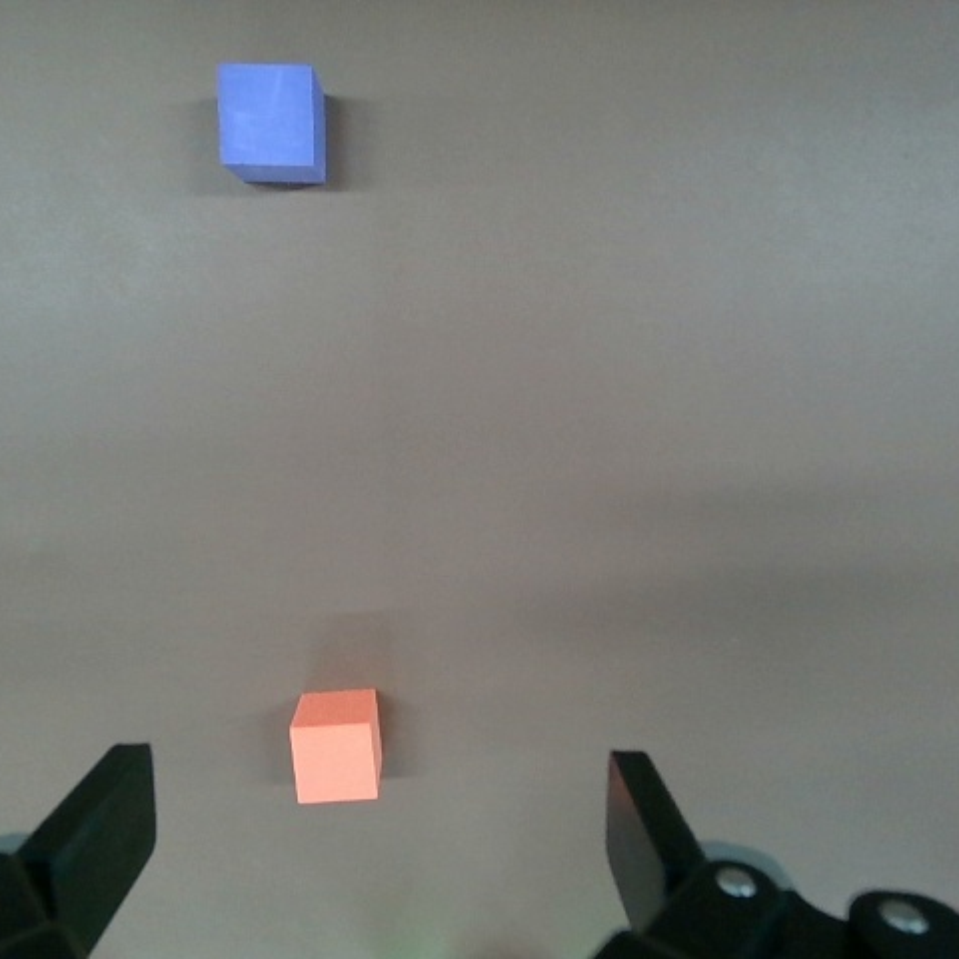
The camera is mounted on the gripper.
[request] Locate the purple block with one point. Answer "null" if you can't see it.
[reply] [270, 122]
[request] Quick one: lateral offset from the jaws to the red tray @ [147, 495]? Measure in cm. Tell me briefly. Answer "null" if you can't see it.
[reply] null
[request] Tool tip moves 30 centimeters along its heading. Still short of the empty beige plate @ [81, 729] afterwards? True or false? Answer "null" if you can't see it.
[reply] null
